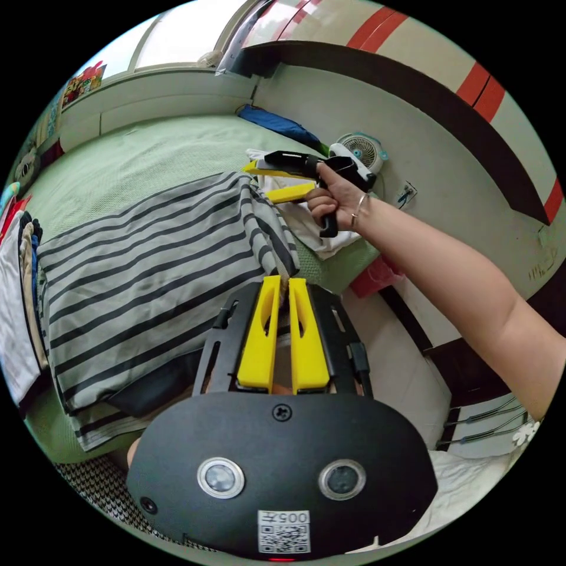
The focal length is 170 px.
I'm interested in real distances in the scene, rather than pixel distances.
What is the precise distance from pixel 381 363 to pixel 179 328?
1.02 meters

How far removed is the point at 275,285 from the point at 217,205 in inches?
8.88

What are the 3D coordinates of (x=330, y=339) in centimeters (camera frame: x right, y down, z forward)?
(2.2, 2.7, 7.7)

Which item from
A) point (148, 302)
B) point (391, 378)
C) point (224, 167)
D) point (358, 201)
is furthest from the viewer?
point (391, 378)

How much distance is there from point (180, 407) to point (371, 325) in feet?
3.40

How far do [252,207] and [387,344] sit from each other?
3.438 feet

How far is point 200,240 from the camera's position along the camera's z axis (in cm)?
22.4

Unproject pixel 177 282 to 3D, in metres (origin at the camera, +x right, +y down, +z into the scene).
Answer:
(-0.141, -0.005, 0.188)

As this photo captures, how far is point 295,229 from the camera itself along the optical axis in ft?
0.96

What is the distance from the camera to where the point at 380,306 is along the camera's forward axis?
996 millimetres

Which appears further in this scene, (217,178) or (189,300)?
(217,178)

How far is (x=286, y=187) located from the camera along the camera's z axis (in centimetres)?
30.1

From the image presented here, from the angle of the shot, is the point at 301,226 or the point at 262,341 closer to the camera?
the point at 262,341

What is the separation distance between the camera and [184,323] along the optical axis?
0.17 metres

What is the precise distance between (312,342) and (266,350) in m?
0.02

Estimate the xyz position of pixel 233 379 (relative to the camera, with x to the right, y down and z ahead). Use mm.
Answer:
(-23, 40, 62)

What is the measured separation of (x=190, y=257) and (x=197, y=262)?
1.5 cm

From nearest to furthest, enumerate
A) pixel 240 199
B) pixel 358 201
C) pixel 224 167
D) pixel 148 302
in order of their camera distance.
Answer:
pixel 148 302, pixel 358 201, pixel 240 199, pixel 224 167

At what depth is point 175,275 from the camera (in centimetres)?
19.1

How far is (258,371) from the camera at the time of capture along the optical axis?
0.211 ft

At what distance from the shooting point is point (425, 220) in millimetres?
629

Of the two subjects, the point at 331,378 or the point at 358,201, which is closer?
the point at 331,378

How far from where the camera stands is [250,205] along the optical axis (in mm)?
248
